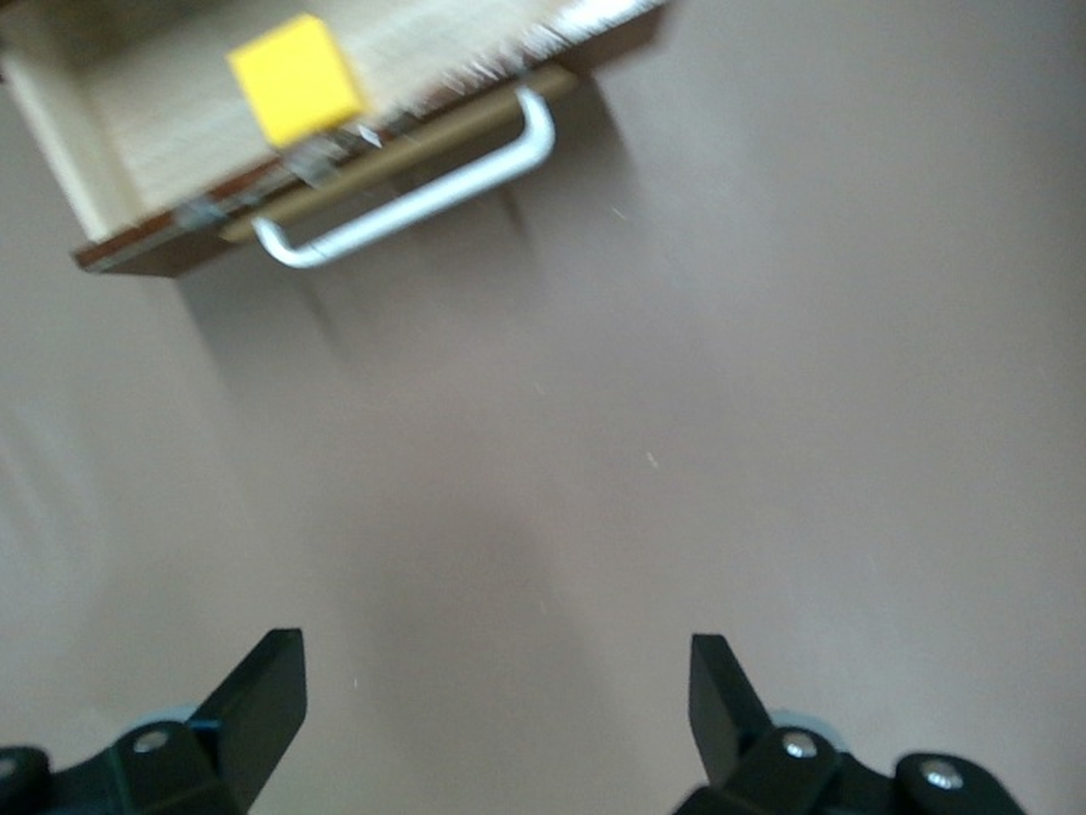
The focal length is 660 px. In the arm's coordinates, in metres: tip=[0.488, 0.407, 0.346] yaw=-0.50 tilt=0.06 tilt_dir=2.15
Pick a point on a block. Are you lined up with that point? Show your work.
Block: pixel (297, 77)
Where the gripper would land: (551, 445)
Gap right in the picture ≈ -0.119 m
Gap up in the picture ≈ 0.214 m
Picture right, in the arm's axes = (cos(yaw), sin(yaw)) = (cos(-0.50), sin(-0.50)) = (0.878, -0.479)
Picture up, in the arm's axes = (-sin(yaw), cos(yaw)) = (0.479, 0.878)
Move = gap right · picture right + gap up · picture up = -0.119 · (0.878, -0.479) + 0.214 · (0.479, 0.878) = (-0.002, 0.245) m
Goal = tip + move = (0.488, 0.407) + (-0.002, 0.245) = (0.486, 0.652) m
Distance to move = √((-0.002)² + 0.245²) = 0.245 m
Lined up (within 0.02 m)? 0.245 ≥ 0.02, so no
